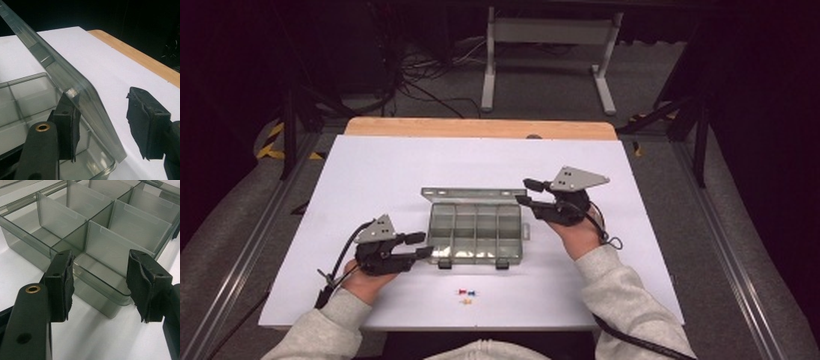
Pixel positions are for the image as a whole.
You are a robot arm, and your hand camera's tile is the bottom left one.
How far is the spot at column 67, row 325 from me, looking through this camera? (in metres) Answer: 0.124
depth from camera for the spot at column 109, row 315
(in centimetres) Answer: 12.9
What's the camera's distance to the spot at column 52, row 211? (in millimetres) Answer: 163
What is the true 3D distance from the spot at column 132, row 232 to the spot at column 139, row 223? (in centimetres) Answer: 1.5
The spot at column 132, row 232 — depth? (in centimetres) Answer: 18.2
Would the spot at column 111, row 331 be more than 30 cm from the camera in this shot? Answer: Nope.
